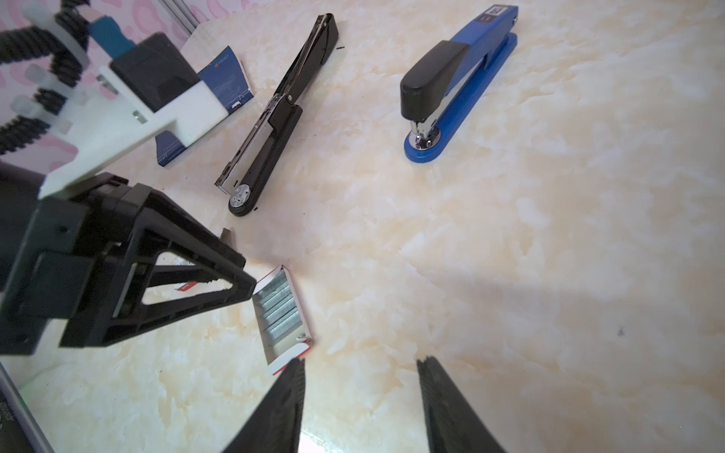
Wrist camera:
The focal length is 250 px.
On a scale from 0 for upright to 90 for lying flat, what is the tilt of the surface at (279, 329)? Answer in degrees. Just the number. 88
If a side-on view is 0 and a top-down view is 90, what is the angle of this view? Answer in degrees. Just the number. 58
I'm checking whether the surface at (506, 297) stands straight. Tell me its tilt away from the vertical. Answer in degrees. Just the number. 90
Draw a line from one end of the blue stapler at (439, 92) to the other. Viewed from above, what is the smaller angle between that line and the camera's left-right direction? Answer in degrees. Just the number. 45
